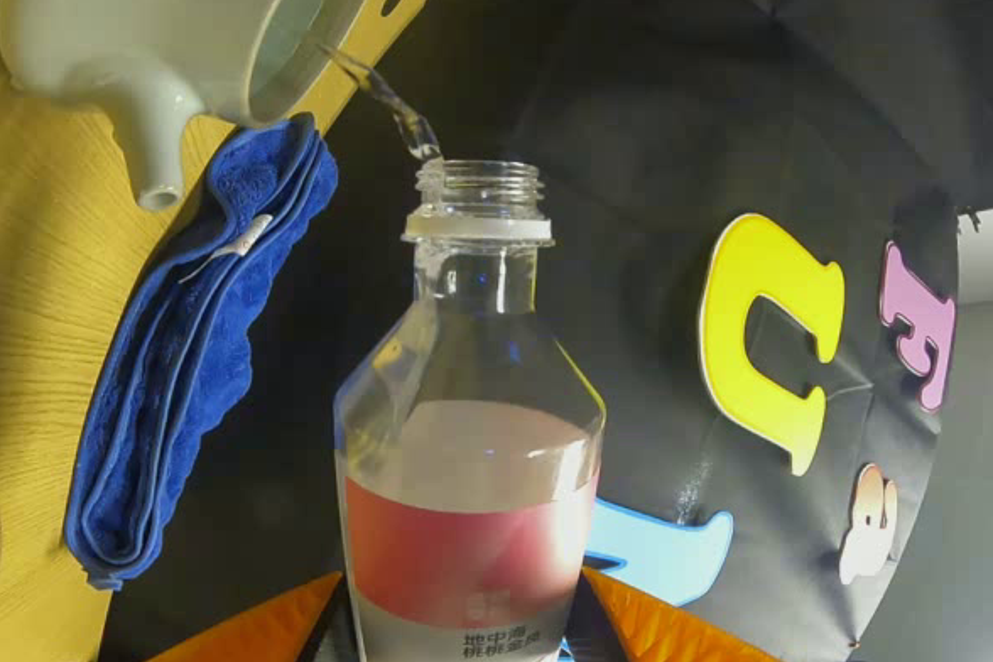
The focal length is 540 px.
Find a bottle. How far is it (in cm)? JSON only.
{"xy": [466, 406], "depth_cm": 10.0}
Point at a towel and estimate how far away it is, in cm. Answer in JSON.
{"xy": [174, 380], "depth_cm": 26.7}
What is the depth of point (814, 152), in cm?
72.7
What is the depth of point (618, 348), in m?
0.571
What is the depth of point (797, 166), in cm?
71.0
